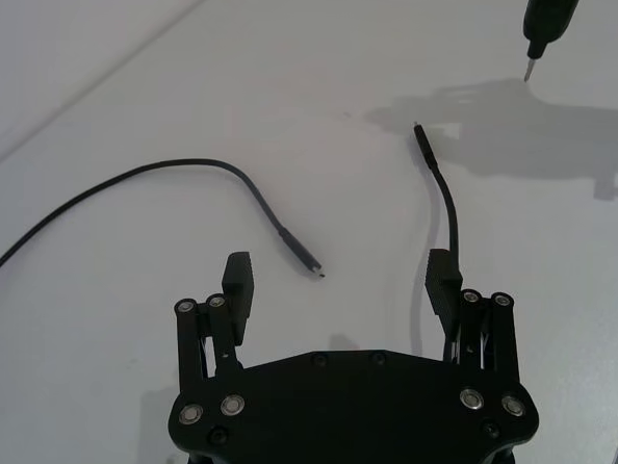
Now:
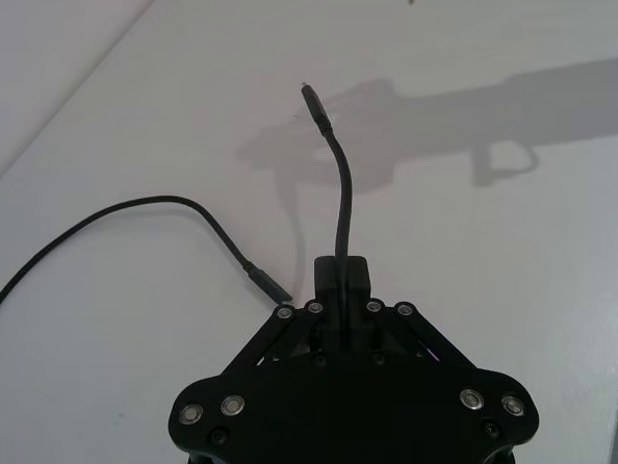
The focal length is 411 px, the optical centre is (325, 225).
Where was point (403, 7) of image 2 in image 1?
[475, 26]
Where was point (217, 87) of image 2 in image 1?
[281, 70]
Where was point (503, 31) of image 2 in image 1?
[571, 66]
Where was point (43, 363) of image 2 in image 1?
[72, 295]
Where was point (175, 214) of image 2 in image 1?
[217, 178]
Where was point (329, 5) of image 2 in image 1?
[402, 12]
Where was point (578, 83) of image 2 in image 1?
out of view
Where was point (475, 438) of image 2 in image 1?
on the gripper
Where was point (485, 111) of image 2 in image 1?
[540, 139]
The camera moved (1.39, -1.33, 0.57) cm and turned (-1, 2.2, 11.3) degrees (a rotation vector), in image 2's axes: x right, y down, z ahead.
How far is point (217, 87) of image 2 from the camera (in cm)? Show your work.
In image 1: (281, 70)
Lens distortion: small
Without the rotation = (281, 70) rotated by (1, -2.2, -11.3) degrees = (234, 74)
Parallax in x = 234 − 217 = 17 px
Pixels from centre = 234 − 325 = -91 px
Depth = (focal length × move right − pixels from centre × move ahead) / parallax = (411 × 1.39 − (-91) × 0.57) / 17 = (571.29 − (-51.87)) / 17 = 623.16 / 17 = 36.7 cm
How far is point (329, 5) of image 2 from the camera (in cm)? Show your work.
In image 1: (402, 12)
Lens distortion: small
Without the rotation = (402, 12) rotated by (1, -2.2, -11.3) degrees = (343, -6)
Parallax in x = 343 − 329 = 14 px
Pixels from centre = 343 − 325 = 18 px
Depth = (focal length × move right − pixels from centre × move ahead) / parallax = (411 × 1.39 − 18 × 0.57) / 14 = (571.29 − 10.26) / 14 = 561.03 / 14 = 40.1 cm
